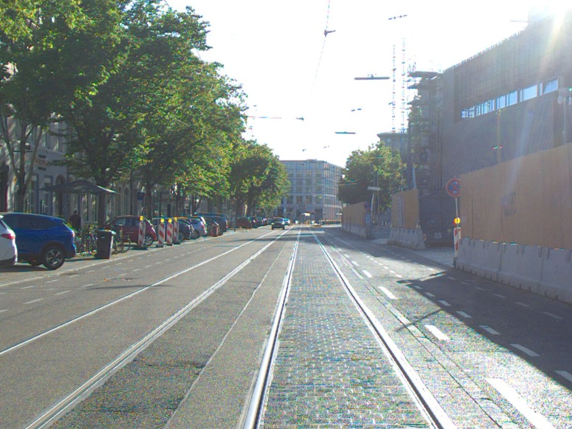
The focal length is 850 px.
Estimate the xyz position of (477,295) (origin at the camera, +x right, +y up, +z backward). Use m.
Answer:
(4.00, -1.62, -17.66)

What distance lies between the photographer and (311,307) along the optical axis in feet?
49.4

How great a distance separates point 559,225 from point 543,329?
19.6 feet

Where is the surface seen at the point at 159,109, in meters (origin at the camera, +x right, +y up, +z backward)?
(-5.77, 4.58, -39.50)

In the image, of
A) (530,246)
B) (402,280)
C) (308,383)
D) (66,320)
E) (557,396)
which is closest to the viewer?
(557,396)

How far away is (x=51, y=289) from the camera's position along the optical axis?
63.2 feet

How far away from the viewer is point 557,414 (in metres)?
6.74

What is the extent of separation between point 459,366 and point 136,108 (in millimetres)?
32503

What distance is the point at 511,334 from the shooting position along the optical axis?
1156 centimetres

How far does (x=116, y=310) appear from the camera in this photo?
1400cm

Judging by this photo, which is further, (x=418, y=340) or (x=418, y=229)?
(x=418, y=229)

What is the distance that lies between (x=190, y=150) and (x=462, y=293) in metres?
35.8

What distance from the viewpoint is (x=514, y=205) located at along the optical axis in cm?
2112

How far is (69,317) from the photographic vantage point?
42.9 ft

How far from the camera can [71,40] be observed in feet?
93.2

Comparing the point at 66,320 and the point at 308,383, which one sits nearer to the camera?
the point at 308,383

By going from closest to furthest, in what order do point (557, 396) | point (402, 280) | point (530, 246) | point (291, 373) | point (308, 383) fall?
point (557, 396) < point (308, 383) < point (291, 373) < point (530, 246) < point (402, 280)

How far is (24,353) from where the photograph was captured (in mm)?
9651

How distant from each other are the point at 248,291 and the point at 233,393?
1046 centimetres

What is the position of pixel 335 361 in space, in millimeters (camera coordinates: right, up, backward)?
(537, -1501, -9168)

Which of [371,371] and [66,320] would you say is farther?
[66,320]

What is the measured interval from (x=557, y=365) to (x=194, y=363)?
12.6 ft

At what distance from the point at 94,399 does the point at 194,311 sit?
6752mm
